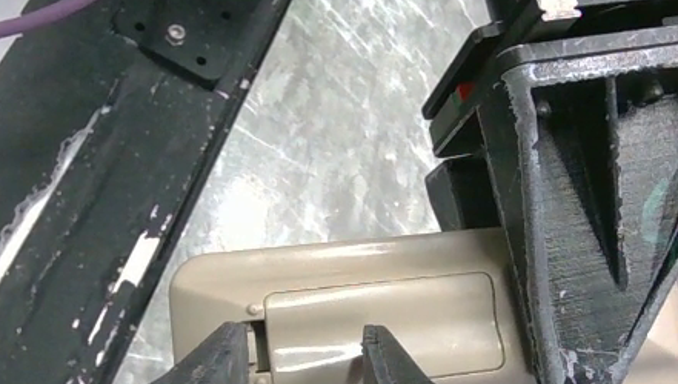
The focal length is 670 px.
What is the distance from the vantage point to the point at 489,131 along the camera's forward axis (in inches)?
6.40

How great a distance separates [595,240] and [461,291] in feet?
0.110

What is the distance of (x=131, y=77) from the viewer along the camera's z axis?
395mm

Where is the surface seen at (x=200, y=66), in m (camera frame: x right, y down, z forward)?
(-0.084, -0.075, 0.411)

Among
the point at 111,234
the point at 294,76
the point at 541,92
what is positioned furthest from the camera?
the point at 294,76

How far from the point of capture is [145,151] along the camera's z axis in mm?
382

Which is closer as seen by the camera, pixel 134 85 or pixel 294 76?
pixel 134 85

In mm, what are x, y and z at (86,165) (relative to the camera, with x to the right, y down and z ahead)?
(-138, -14, 364)

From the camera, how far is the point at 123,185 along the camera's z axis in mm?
369

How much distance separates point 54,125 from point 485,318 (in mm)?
287

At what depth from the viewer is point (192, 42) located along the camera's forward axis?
16.34 inches

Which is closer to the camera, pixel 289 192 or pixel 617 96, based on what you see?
pixel 617 96

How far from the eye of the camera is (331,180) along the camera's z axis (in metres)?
0.430

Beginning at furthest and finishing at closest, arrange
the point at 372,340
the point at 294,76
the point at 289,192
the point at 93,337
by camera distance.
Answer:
the point at 294,76 → the point at 289,192 → the point at 93,337 → the point at 372,340

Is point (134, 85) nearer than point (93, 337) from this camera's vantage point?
No

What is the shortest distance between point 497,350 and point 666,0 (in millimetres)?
91

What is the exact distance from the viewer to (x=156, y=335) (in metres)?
0.346

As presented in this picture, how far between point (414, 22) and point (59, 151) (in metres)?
0.281

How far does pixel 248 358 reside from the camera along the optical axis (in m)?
0.148

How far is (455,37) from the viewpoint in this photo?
52.8 centimetres

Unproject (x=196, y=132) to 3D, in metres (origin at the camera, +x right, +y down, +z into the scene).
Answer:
(-0.085, -0.035, 0.401)

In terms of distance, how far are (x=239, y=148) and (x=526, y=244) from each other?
28.3cm
